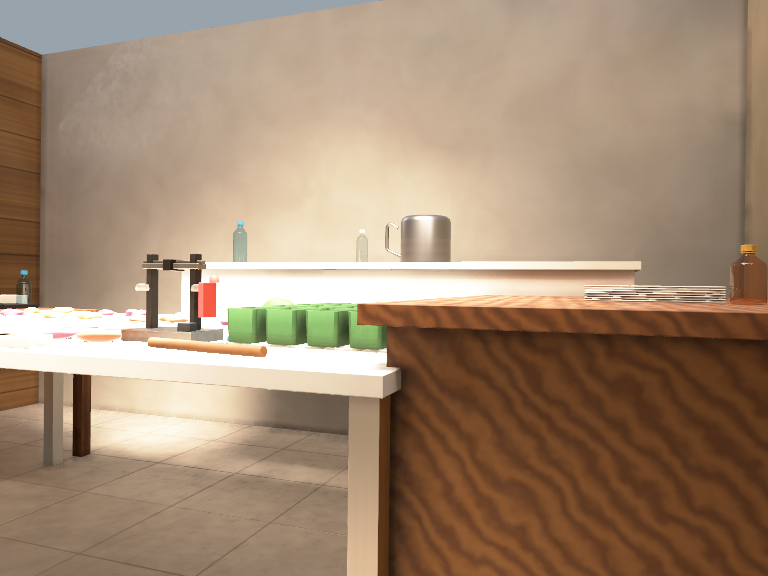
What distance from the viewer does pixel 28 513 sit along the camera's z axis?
228.8cm

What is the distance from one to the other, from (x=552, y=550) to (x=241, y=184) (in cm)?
320.6

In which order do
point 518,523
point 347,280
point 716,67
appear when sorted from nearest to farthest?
point 518,523
point 347,280
point 716,67

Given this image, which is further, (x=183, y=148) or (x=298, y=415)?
(x=183, y=148)

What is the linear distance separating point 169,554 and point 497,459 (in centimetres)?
140.6

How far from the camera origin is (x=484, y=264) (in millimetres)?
2327

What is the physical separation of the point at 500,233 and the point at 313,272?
114.9cm

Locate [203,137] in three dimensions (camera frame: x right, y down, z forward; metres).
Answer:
(-1.175, -0.980, 3.875)

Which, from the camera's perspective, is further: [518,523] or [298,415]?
[298,415]

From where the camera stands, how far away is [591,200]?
10.078 ft

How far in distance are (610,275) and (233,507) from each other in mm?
1717

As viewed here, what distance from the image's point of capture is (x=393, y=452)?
3.648 ft

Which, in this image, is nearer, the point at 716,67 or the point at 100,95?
the point at 716,67

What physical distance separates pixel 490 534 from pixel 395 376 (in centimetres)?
32.3

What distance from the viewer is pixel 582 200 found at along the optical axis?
10.126 feet

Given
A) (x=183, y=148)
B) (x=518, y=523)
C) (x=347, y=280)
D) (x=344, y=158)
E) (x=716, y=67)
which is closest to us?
(x=518, y=523)

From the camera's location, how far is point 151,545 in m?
2.022

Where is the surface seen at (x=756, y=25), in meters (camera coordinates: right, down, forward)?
(1.672, -1.178, 2.671)

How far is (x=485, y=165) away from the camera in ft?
10.683

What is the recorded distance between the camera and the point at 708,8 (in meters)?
2.891

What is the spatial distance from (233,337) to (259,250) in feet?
7.682

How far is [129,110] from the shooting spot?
4.079 meters

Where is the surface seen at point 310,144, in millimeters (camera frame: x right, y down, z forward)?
(-446, -872, 3615)
